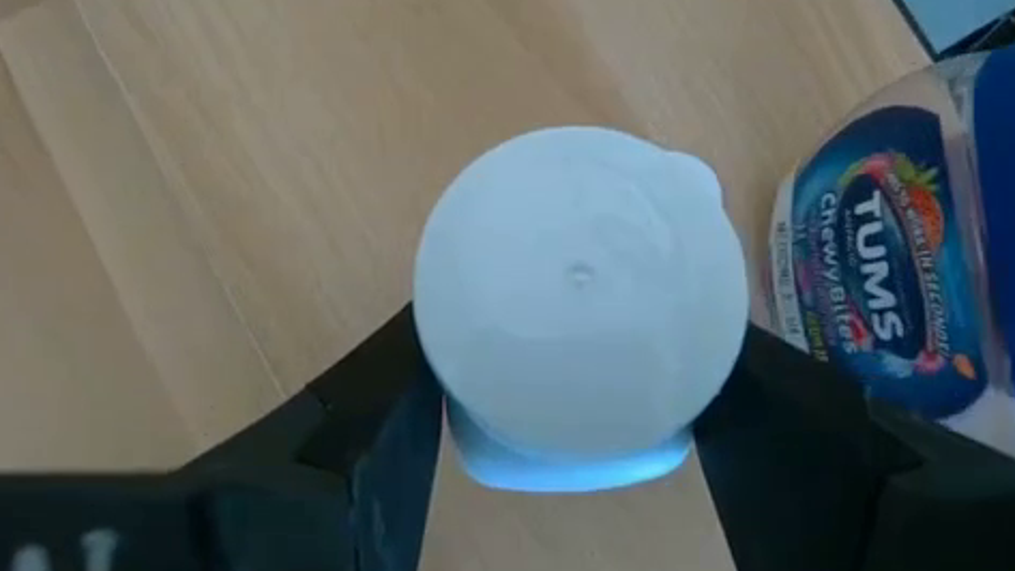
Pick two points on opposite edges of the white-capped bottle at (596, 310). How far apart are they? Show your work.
Physical span: about 3.8 cm
Endpoints: (415, 310), (747, 310)
Span in the image = 747 - 415 = 332 px
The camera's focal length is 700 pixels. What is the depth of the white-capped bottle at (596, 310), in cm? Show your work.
Depth = focal length * physical span / span in the image = 700 * 3.8 / 332 = 8.0 cm
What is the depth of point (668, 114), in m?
0.18
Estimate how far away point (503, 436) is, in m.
0.08
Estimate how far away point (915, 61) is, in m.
0.19
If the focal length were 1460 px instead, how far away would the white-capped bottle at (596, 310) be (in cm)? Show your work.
Depth = focal length * physical span / span in the image = 1460 * 3.8 / 332 = 16.7 cm
